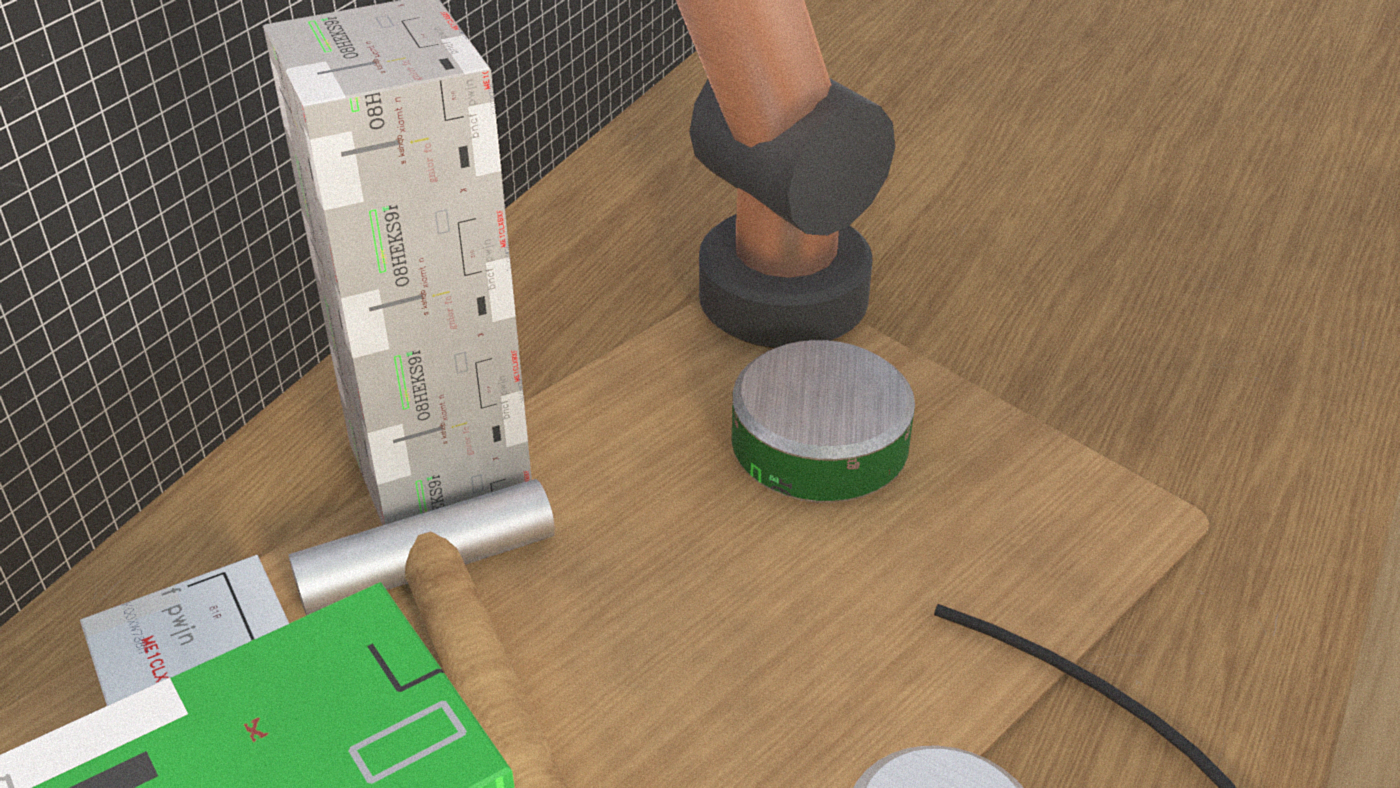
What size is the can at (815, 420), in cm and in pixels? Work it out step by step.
True size ≈ 8.1 cm
Edges: (732, 414), (911, 428)
Size in the image = sqrt((911 - 732)^2 + (428 - 414)^2) = 180 px
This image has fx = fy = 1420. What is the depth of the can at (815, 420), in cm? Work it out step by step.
Depth = focal length * true size / size in the image = 1420 * 8.1 / 180 = 63.9 cm
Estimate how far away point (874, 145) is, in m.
0.694
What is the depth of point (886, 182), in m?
0.875
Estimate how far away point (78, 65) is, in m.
0.839
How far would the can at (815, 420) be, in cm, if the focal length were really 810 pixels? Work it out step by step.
Depth = focal length * true size / size in the image = 810 * 8.1 / 180 = 36.5 cm
